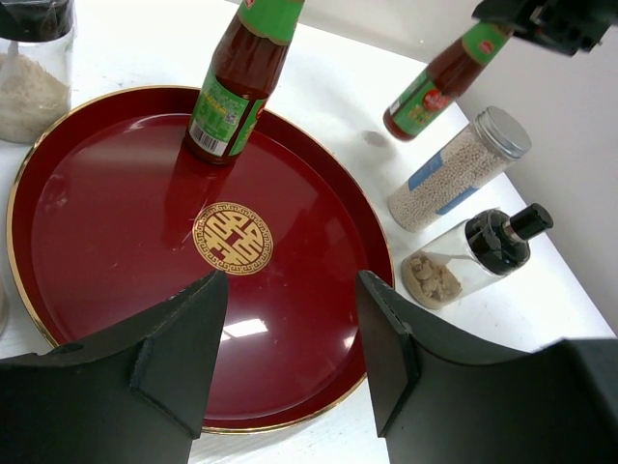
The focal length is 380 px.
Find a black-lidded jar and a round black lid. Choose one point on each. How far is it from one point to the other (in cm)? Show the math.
Black-lidded jar: pixel (486, 246), depth ≈ 32.3 cm
Round black lid: pixel (533, 219), depth ≈ 30.6 cm
Gap in the image plane ≈ 3.8 cm
Depth gap = 32.3 - 30.6 = 1.7 cm
Straight-line distance = √(gap in the image plane² + depth gap²) = √(3.8² + 1.7²) = 4.2 cm
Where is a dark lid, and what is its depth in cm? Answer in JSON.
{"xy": [26, 19], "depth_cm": 20.6}
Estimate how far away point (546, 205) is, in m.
0.682
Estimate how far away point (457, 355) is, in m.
0.065
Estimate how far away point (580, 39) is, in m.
0.317
